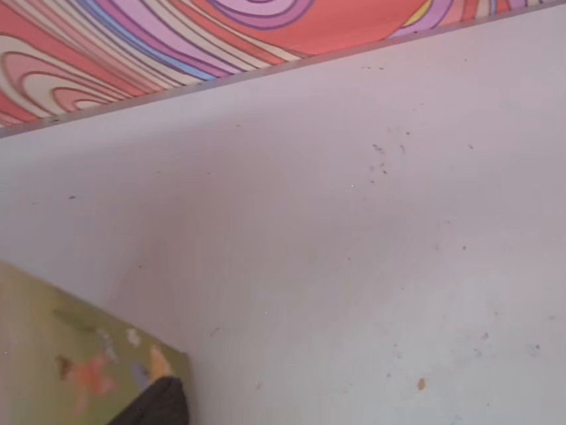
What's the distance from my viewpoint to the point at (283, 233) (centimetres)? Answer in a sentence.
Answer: The depth is 46.3 centimeters.
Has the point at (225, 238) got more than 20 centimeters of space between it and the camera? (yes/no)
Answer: yes
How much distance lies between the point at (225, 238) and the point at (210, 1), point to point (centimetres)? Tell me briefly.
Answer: About 27.4 centimeters.
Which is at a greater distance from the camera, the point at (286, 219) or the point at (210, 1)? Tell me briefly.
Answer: Farther: the point at (210, 1)
